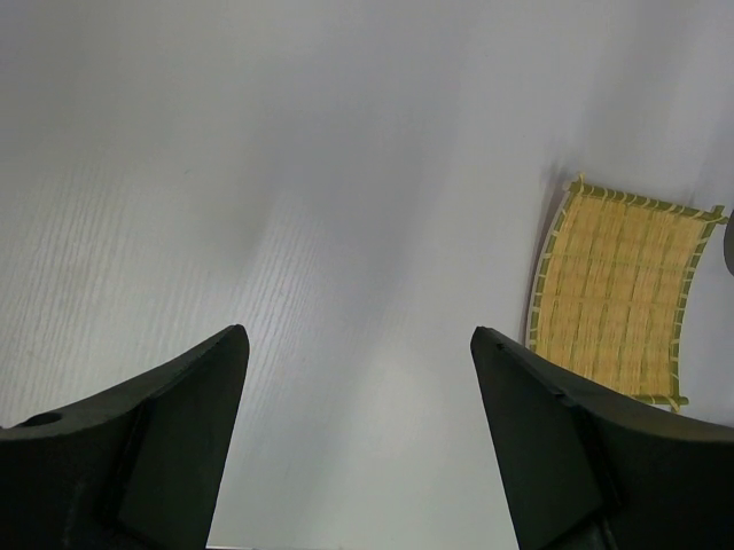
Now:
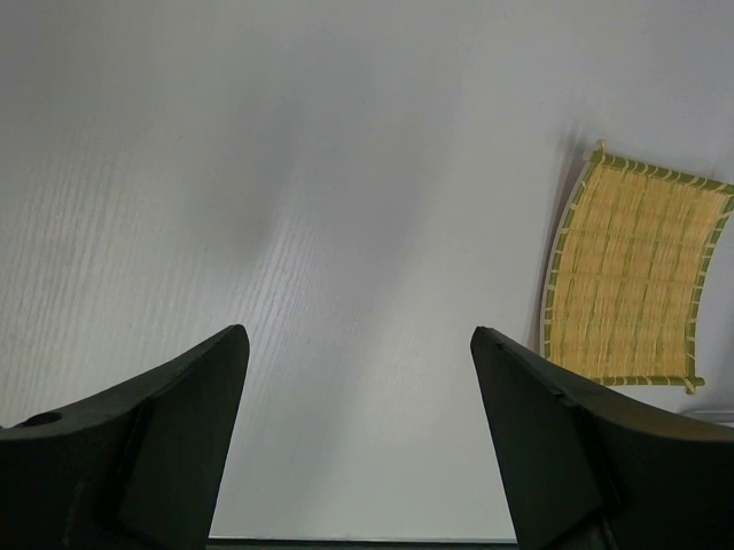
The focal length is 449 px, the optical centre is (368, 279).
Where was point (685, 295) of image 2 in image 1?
[667, 316]
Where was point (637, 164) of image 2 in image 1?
[615, 193]
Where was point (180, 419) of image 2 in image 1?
on the gripper
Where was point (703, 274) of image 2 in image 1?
[685, 296]
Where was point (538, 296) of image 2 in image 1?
[523, 317]
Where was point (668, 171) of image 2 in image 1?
[646, 199]
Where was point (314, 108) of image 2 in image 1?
[311, 143]
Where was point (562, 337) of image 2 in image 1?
[547, 357]
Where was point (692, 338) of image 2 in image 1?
[675, 358]
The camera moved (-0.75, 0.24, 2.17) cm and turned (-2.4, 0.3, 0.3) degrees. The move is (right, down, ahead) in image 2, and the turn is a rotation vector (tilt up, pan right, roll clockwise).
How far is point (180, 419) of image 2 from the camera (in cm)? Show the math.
Same point in image 1: it moves with the camera, so can't triangulate
Depth: about 9.3 cm
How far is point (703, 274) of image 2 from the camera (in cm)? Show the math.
Same point in image 1: (685, 296)
Lens distortion: small
Corrected for the turn = (685, 296) rotated by (2.4, -0.3, -0.3) degrees = (681, 276)
Disparity in x = 681 - 703 = -22 px
Pixels from centre = 681 - 368 = 313 px
Depth = (focal length * move right - pixels from centre * move ahead) / disparity = (449 * (-0.75) - 313 * 2.17) / (-22) = (-336.75 - 679.21) / (-22) = -1015.96 / (-22) = 46.2 cm
